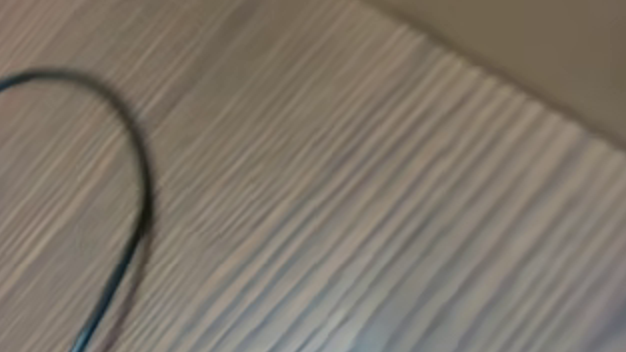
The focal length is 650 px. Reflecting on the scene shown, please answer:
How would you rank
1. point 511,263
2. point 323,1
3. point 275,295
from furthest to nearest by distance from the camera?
point 323,1, point 275,295, point 511,263

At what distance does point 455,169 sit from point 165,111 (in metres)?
0.135

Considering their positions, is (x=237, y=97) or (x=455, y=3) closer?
(x=455, y=3)

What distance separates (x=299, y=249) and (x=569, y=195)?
10.1 centimetres

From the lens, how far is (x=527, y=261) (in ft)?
0.737

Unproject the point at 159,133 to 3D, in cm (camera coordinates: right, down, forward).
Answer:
(-7.0, -1.9, 29.7)

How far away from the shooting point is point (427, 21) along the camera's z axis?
0.265m

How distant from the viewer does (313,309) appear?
24.3 cm

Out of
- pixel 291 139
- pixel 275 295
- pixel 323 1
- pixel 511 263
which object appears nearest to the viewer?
pixel 511 263

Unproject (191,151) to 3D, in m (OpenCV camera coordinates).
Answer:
(-0.053, -0.011, 0.287)

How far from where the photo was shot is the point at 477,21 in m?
0.240

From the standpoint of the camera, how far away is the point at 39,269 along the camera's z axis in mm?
291

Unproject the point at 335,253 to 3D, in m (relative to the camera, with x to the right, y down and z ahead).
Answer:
(0.008, 0.030, 0.248)

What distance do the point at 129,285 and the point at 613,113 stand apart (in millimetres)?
198

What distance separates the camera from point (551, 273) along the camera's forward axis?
22.1 cm

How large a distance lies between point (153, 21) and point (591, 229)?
0.726 feet

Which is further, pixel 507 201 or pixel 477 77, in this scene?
pixel 477 77

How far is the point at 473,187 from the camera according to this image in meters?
0.241

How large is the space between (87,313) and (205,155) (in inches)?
3.34

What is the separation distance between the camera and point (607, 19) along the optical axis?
18.9 centimetres

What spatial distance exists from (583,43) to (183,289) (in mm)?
172

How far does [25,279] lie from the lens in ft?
0.954

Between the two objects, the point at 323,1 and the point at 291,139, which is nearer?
the point at 291,139
